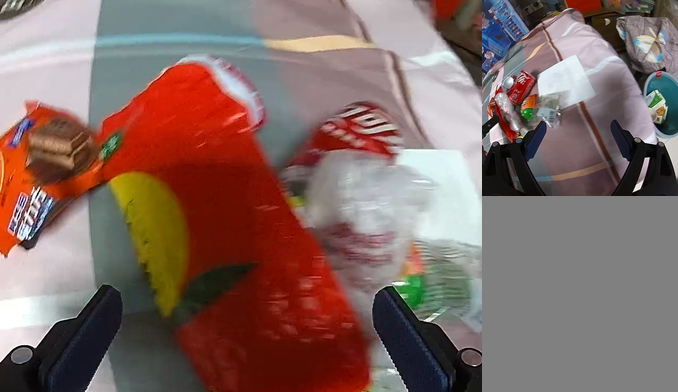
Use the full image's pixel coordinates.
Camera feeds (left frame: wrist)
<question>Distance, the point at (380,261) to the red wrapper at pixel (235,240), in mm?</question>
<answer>64mm</answer>
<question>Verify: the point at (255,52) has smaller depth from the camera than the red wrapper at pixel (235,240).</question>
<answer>no</answer>
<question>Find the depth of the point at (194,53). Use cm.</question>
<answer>25.0cm</answer>
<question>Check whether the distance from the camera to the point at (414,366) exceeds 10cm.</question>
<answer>no</answer>
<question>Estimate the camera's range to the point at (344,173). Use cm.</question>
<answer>13.4cm</answer>
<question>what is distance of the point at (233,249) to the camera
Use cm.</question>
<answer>12.7cm</answer>
